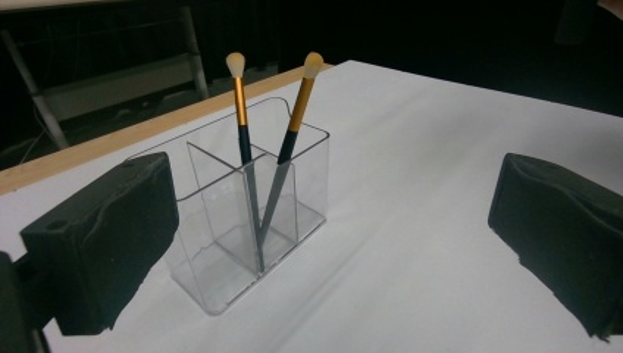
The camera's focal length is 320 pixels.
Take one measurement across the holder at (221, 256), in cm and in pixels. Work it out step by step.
Actual span ≈ 11.6 cm
Edge pixels: (215, 122), (275, 265)
Span in pixels = √((275 - 215)² + (265 - 122)²) = 155 px
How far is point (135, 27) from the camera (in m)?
1.820
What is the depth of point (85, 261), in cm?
5.1
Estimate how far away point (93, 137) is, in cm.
183.1
